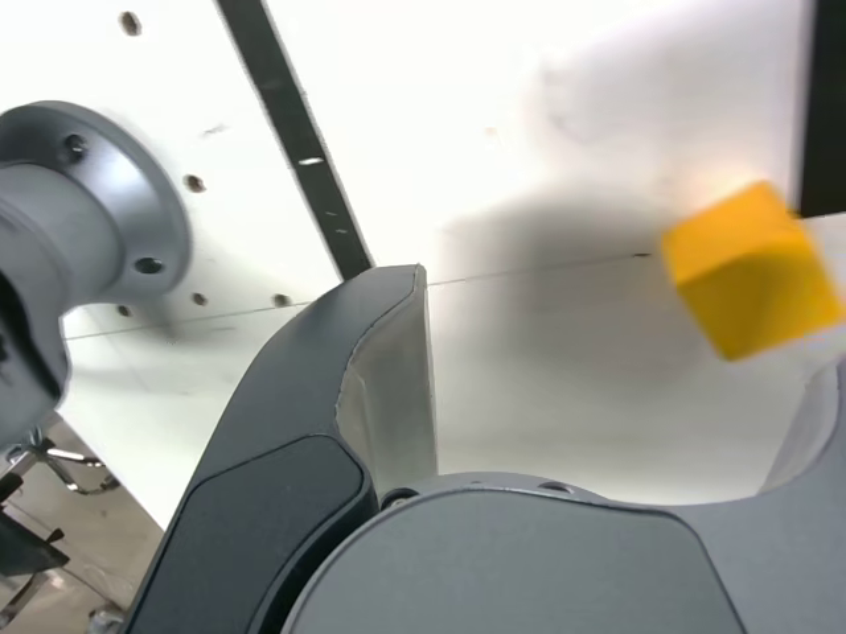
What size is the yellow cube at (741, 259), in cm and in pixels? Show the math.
True size: about 5.3 cm
Edge pixels: (713, 206), (785, 341)
Size in pixels = sqrt((785 - 713)^2 + (341 - 206)^2) = 153 px
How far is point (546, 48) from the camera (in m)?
0.18
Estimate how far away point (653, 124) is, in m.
0.18
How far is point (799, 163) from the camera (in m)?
0.18
